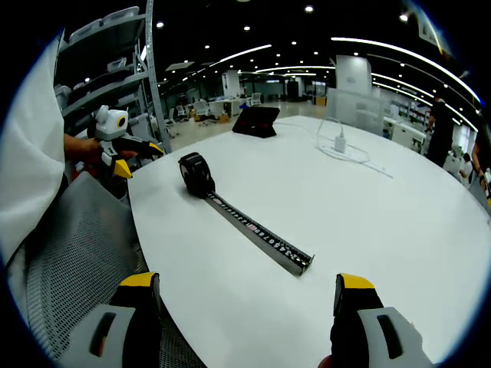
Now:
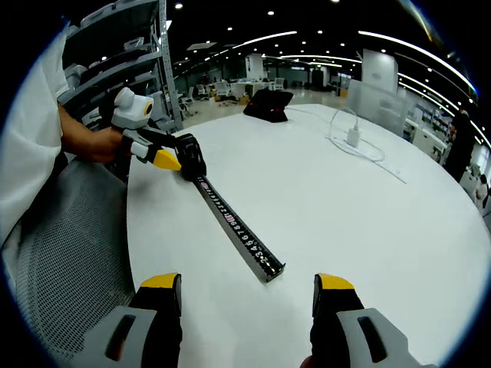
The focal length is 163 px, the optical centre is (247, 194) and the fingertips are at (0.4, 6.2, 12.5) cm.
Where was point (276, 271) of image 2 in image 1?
[307, 264]
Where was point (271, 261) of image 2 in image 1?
[300, 256]
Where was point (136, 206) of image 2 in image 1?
[147, 226]
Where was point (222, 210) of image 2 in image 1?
[243, 221]
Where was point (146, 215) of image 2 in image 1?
[160, 234]
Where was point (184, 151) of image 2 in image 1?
[194, 169]
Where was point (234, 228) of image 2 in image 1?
[259, 235]
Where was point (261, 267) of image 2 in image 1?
[294, 263]
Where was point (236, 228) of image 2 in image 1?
[261, 234]
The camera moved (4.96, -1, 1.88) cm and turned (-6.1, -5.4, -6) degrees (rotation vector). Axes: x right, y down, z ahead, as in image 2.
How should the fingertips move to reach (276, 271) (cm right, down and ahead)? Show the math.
Match in image 1: (307, 264)
Lens distortion: too large to triangulate
Estimated depth ≈ 16.6 cm
Right of the camera ≈ 3.3 cm
Down from the camera ≈ 8.6 cm
Offset = (right, down, depth) − fingertips = (3.3, 8.6, 16.6) − (0.4, 6.2, 12.5) = (2.9, 2.4, 4.1) cm
Would closing now pinch that exact spot? no
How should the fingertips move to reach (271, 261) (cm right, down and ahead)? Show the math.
Match in image 1: (300, 256)
Lens distortion: too large to triangulate
Estimated depth ≈ 17.6 cm
Right of the camera ≈ 2.8 cm
Down from the camera ≈ 7.7 cm
Offset = (right, down, depth) − fingertips = (2.8, 7.7, 17.6) − (0.4, 6.2, 12.5) = (2.4, 1.5, 5.1) cm
Would closing now pinch that exact spot? no
